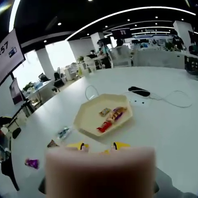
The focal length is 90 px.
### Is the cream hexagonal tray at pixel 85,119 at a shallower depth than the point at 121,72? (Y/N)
Y

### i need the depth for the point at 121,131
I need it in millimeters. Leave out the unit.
237

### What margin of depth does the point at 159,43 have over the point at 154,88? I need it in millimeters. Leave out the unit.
3610

